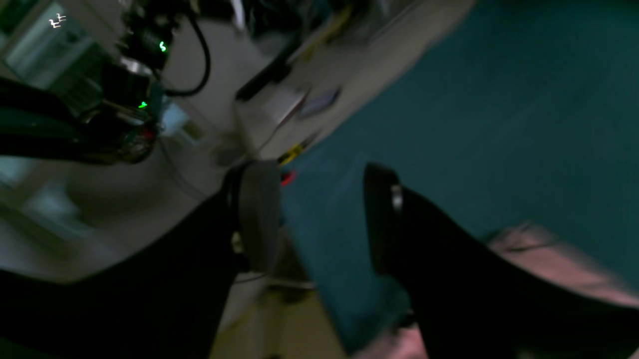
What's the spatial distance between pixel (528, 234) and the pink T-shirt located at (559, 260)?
3.0 centimetres
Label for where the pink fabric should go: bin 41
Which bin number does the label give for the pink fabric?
The label gives bin 41.
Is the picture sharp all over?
No, much of the picture is blurry.
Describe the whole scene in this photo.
Two dark gripper fingers reach in from the bottom over a blue-green surface, with a piece of pink fabric at the lower right. On the left, dark robotic equipment with cables and small green lights stands out against a pale background. A few blurry small items lie along the edge of the surface.
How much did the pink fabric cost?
Can't tell from the photo.
